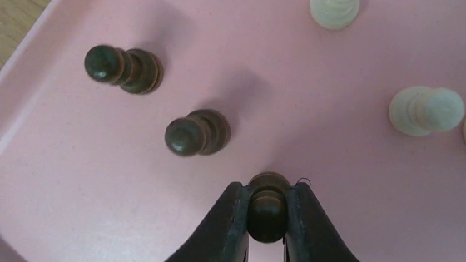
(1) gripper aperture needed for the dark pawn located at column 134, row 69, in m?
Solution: 0.012m
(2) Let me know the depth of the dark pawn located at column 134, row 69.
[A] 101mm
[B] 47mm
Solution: [A] 101mm
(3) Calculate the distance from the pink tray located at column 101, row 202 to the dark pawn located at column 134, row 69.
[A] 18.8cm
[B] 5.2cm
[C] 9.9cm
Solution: [B] 5.2cm
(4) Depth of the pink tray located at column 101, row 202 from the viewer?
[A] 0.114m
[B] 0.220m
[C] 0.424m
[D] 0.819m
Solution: [A] 0.114m
